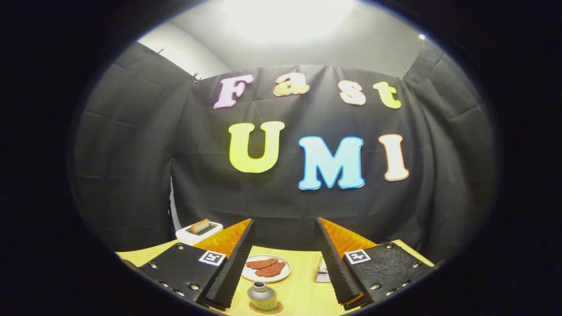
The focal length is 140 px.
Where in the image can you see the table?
(303,296)

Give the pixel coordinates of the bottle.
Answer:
[262,296]

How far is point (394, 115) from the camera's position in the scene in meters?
0.657

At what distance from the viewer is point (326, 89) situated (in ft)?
2.481

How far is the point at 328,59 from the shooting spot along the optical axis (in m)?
1.582

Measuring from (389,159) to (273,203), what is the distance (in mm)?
669

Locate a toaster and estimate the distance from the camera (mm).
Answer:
[198,231], 421 mm

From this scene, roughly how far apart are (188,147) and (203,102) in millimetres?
429

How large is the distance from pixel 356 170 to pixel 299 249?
21.87 inches

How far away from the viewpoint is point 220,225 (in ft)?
1.743

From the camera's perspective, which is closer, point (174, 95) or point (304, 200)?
point (304, 200)

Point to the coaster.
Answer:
[276, 310]

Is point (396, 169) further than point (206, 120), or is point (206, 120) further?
point (206, 120)

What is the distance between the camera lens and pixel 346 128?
0.695m

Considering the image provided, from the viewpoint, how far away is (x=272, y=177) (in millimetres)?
712

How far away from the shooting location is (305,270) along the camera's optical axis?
15.09 inches

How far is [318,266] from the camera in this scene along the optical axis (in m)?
0.388

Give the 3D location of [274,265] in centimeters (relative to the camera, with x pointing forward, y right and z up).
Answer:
(38.7, -3.5, -41.4)

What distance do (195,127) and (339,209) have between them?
108.7 centimetres

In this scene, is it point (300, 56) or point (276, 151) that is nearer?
point (276, 151)

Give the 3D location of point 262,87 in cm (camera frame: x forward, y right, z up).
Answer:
(83.1, -14.9, 58.1)
